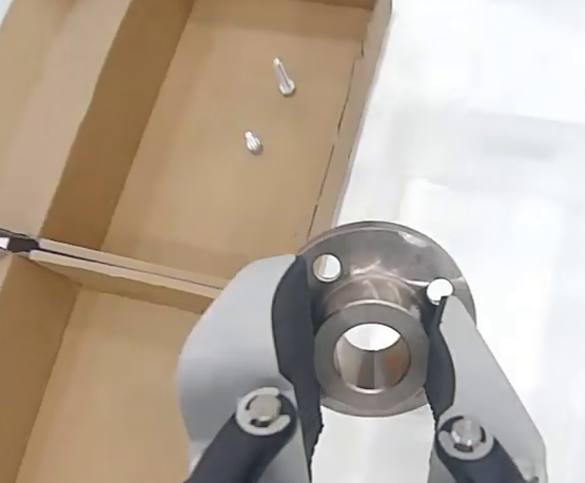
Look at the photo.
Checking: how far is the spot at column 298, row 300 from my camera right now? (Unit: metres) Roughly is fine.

0.13 metres

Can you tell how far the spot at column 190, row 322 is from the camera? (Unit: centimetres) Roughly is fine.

44 centimetres

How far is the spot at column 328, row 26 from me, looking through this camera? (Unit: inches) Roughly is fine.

20 inches

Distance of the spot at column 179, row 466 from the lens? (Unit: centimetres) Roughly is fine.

40 centimetres

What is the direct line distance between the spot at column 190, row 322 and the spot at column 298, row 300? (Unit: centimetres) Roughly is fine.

33 centimetres

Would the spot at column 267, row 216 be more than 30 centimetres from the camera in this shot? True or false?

true

